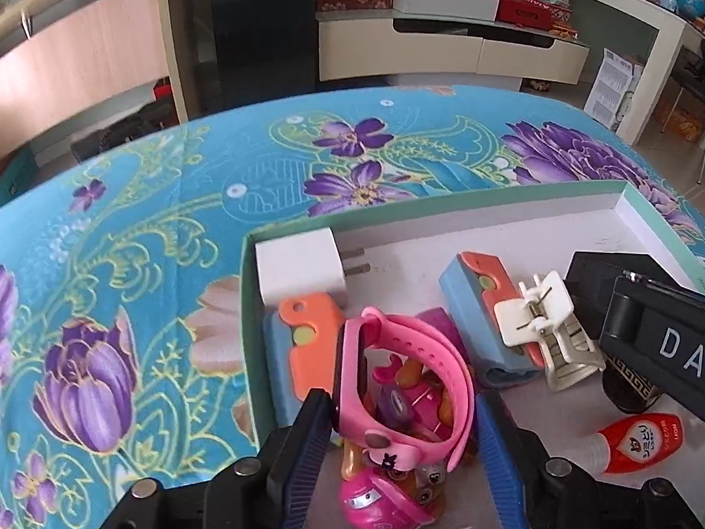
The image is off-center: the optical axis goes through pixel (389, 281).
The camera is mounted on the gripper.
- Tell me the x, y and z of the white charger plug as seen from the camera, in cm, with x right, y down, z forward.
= (-4.6, -1.8, 17.2)
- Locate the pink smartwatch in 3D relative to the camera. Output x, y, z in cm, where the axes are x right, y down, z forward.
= (0.5, 2.9, 13.8)
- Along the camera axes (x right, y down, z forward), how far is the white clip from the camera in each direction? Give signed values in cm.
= (6.2, 0.9, 14.3)
